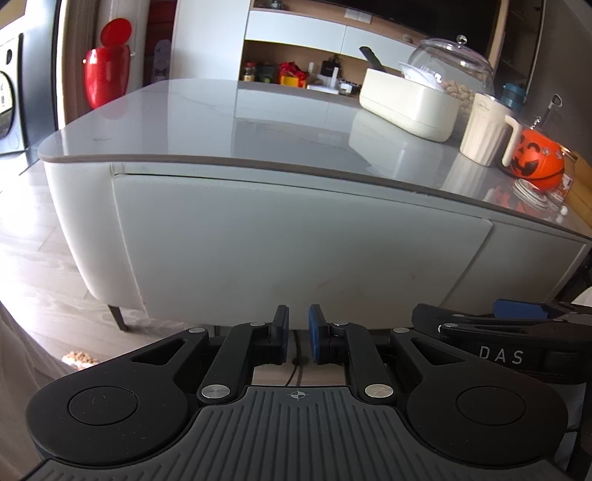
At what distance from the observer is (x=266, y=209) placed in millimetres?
244

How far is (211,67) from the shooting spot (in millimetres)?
1254

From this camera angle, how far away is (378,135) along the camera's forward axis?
1.228 feet

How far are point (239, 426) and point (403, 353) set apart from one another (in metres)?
0.057

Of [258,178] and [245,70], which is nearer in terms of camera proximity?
[258,178]

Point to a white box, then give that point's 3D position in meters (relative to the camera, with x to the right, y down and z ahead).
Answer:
(407, 107), at (0.198, -0.246, 0.428)

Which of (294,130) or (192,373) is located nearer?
(192,373)

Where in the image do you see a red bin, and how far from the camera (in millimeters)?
[106, 70], 856 millimeters

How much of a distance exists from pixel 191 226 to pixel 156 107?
22.6cm

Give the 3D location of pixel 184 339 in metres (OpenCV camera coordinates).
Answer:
(-0.038, 0.032, 0.085)

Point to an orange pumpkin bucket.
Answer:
[537,159]

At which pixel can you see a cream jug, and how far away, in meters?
[485, 130], 0.382 meters

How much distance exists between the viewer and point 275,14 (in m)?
1.098

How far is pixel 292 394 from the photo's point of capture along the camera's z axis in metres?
0.060

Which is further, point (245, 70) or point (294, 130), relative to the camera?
point (245, 70)

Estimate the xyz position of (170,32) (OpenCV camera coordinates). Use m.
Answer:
(-0.762, -1.281, 1.174)

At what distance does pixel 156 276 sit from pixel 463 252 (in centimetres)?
36.9

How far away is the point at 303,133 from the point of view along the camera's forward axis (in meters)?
0.304

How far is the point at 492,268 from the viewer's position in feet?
1.147

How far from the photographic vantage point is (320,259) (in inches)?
11.33

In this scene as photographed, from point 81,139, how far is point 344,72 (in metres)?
1.767

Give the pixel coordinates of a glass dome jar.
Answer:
(451, 59)
